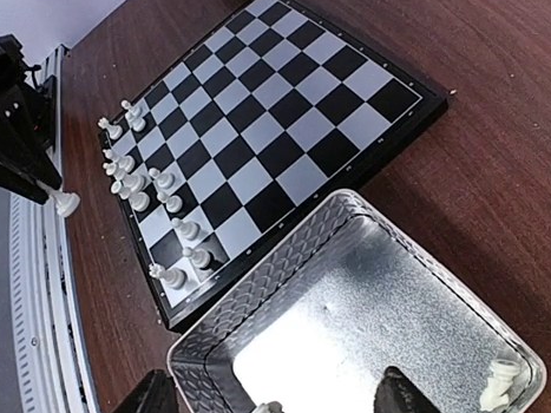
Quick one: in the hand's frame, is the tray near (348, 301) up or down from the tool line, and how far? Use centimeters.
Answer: Down 9.4 centimeters
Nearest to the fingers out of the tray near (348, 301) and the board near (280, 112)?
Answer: The tray
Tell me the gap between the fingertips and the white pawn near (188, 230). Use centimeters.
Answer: 23.9 centimeters
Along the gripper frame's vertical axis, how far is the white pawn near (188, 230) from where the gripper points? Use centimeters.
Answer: Down 8.4 centimeters
